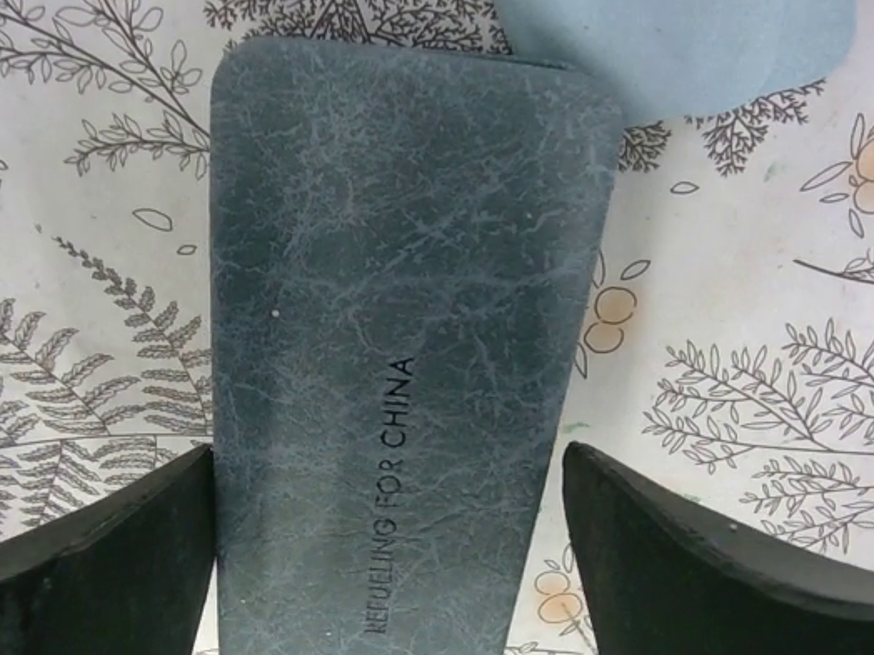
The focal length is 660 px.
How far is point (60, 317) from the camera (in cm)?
15.0
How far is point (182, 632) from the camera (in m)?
0.122
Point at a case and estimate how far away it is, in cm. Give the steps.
Pixel: (391, 307)
Edge pixels: (214, 386), (558, 416)
Apparent size = sqrt((558 - 214)**2 + (416 - 386)**2) = 345 px
Actual size ~ 6.3 cm
Depth = focal length * actual size / apparent size = 660 * 6.3 / 345 = 12.1 cm
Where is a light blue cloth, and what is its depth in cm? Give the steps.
Pixel: (691, 32)
Edge pixels: (514, 47), (848, 47)
Apparent size = 848 - 514 = 334 px
Actual size ~ 6.5 cm
Depth = focal length * actual size / apparent size = 660 * 6.5 / 334 = 12.8 cm
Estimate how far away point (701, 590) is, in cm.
8.3
